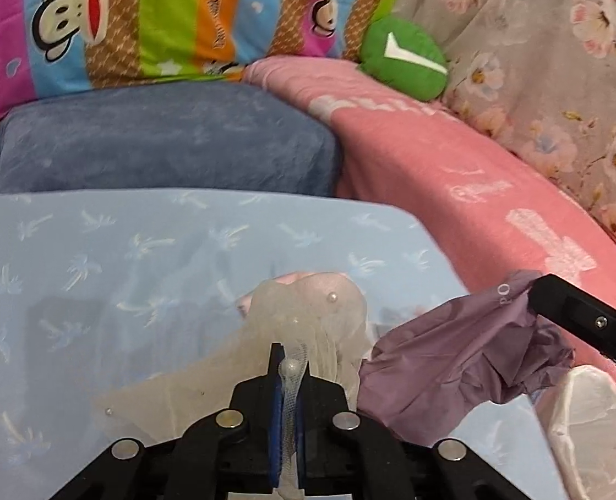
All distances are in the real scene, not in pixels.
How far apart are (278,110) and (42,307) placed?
670 mm

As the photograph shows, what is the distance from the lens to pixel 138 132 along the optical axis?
20.78 inches

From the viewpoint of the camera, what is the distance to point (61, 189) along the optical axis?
396 millimetres

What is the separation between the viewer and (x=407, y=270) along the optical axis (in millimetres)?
424

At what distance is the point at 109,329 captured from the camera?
0.836 feet

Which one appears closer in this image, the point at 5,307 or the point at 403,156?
the point at 5,307

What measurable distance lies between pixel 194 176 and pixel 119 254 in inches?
10.57

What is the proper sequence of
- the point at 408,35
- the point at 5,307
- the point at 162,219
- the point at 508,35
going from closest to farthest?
the point at 5,307 → the point at 162,219 → the point at 508,35 → the point at 408,35

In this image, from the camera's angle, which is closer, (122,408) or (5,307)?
(122,408)

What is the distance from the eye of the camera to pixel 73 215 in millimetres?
341

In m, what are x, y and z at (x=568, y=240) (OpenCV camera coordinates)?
(0.591, -0.031, 0.599)

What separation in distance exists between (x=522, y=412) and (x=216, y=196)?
467 mm

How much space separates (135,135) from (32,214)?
25.0cm

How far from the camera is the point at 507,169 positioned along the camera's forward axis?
792 mm

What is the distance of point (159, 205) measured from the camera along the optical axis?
1.284ft

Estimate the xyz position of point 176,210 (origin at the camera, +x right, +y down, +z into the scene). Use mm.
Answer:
(-160, -50, 392)

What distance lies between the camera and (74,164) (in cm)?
42.1

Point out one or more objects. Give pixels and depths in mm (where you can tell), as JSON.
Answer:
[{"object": "blue cushion", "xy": [164, 138], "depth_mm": 534}, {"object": "white mesh basket", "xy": [599, 446]}]
